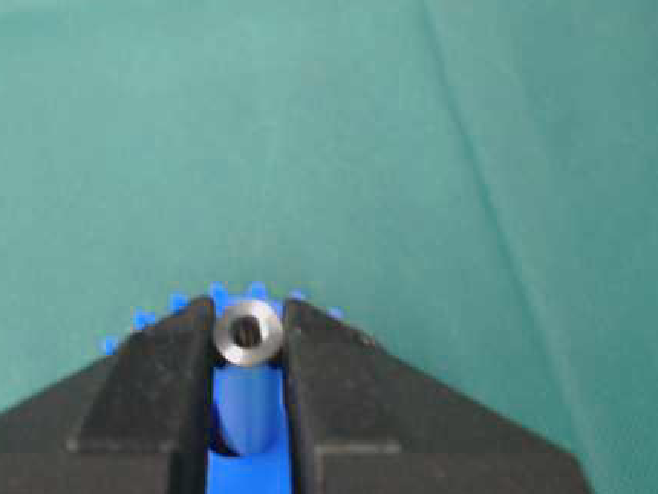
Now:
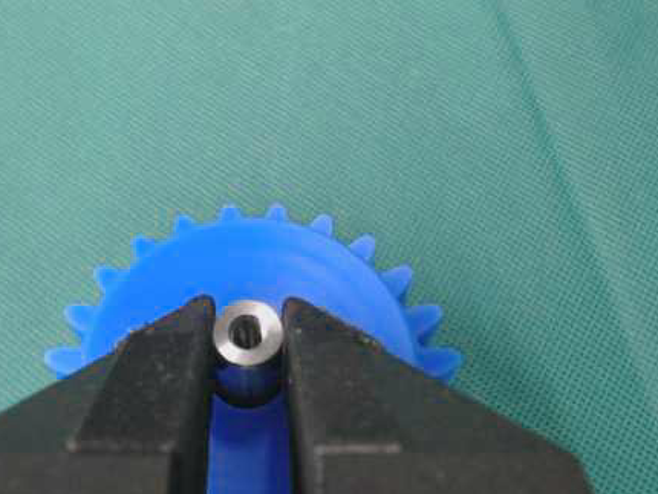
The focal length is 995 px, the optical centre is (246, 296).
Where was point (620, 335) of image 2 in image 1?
[556, 388]
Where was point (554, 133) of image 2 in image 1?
[500, 212]
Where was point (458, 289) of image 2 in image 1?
[416, 349]
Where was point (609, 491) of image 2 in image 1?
out of view
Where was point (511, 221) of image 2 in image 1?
[462, 289]
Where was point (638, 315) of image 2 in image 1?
[572, 371]
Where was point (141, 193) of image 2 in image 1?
[142, 266]
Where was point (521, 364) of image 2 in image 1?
hidden
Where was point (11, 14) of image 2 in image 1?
[29, 110]
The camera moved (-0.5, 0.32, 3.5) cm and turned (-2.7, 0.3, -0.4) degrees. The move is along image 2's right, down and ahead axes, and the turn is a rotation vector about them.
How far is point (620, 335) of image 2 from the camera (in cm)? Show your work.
Same point in image 1: (556, 388)
Lens distortion: small
Without the rotation = (556, 388) rotated by (2.7, -0.3, 0.4) degrees = (549, 343)
Shift in x = 549 - 620 = -71 px
Pixels from centre = 549 - 246 = 303 px
Depth = (focal length * move right - pixels from centre * move ahead) / shift = (995 * (-0.5) - 303 * 3.5) / (-71) = (-497.5 - 1060.5) / (-71) = -1558 / (-71) = 21.9 cm
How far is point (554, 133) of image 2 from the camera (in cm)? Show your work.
Same point in image 1: (500, 212)
Lens distortion: small
Without the rotation = (500, 212) rotated by (2.7, -0.3, 0.4) degrees = (496, 166)
Shift in x = 496 - 554 = -58 px
Pixels from centre = 496 - 246 = 250 px
Depth = (focal length * move right - pixels from centre * move ahead) / shift = (995 * (-0.5) - 250 * 3.5) / (-58) = (-497.5 - 875) / (-58) = -1372.5 / (-58) = 23.7 cm
